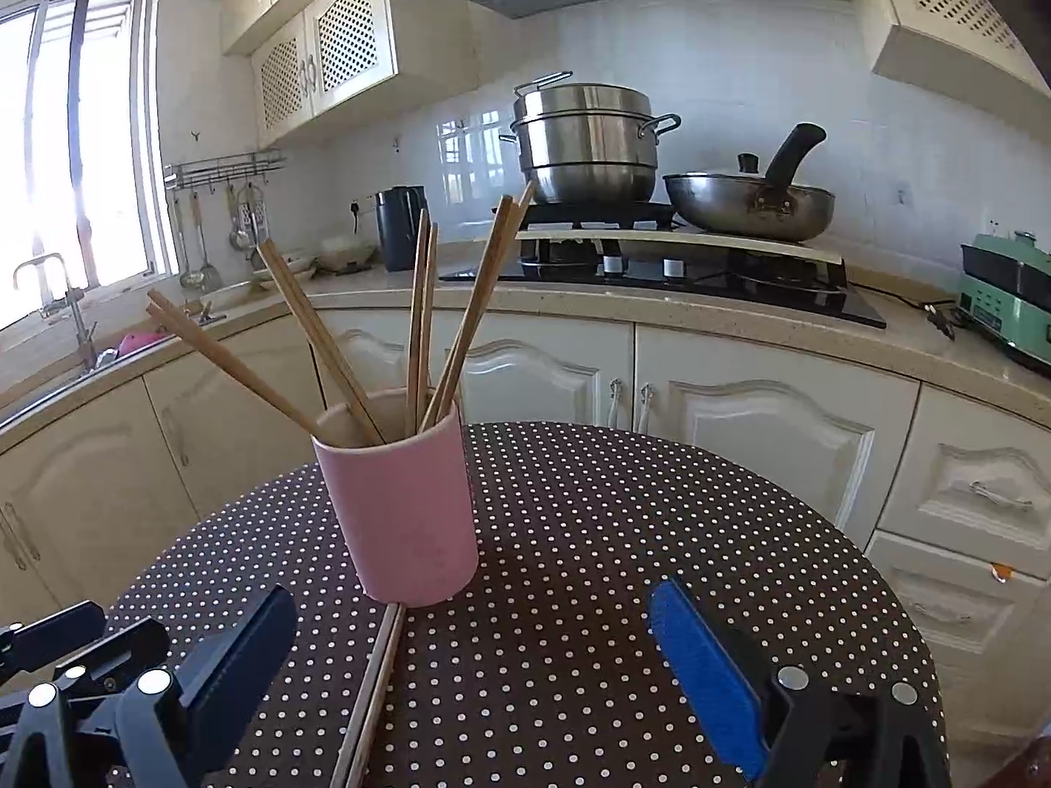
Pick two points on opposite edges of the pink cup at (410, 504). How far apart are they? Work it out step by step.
Real size: about 13.4 cm
Edges: (373, 393), (443, 600)
Apparent size = sqrt((443 - 373)^2 + (600 - 393)^2) = 219 px
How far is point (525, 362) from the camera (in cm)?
73.0
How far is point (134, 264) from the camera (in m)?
1.137
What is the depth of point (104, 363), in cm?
82.7
